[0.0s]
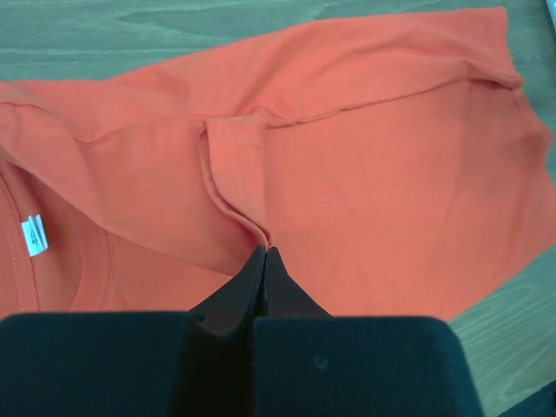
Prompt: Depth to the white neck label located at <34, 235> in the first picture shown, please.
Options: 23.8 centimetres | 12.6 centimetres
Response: 23.8 centimetres

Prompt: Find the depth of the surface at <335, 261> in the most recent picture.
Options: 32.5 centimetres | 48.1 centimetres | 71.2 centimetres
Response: 32.5 centimetres

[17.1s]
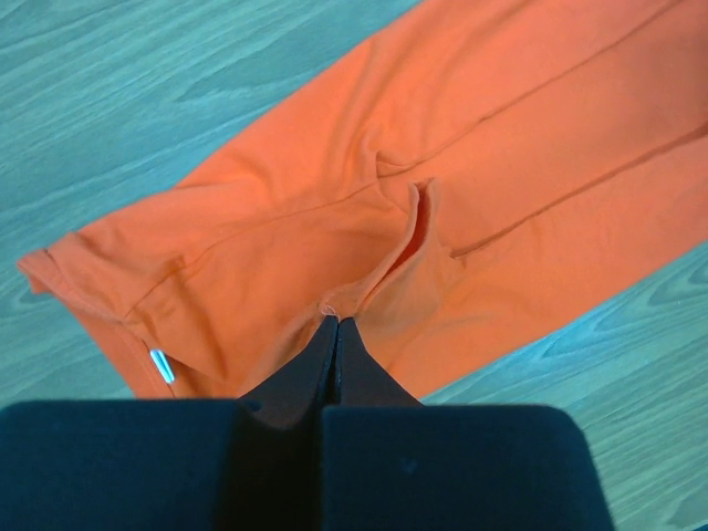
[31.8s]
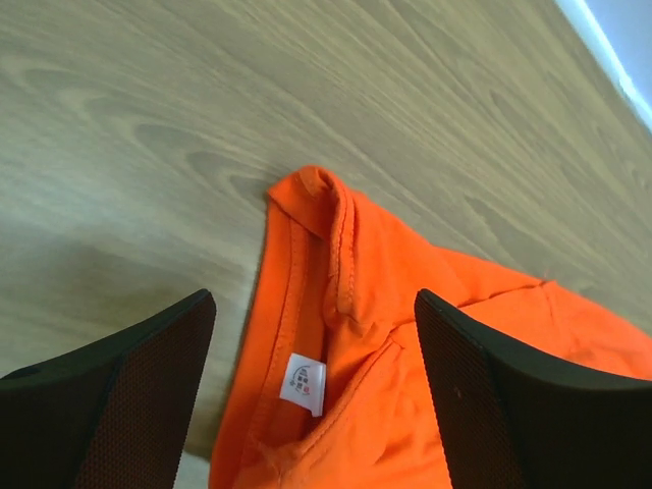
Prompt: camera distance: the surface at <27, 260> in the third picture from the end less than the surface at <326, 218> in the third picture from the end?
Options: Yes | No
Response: Yes

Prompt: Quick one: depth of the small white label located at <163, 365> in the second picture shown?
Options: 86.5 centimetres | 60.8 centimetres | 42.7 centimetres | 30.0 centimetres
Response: 30.0 centimetres

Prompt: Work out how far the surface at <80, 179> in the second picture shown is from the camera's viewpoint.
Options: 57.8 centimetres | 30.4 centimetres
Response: 30.4 centimetres

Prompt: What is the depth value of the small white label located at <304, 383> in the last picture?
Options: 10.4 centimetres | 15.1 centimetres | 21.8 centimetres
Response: 21.8 centimetres

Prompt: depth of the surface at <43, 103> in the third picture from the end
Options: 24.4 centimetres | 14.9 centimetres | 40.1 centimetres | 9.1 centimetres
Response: 24.4 centimetres

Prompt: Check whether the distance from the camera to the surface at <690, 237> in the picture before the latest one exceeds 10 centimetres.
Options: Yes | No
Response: Yes

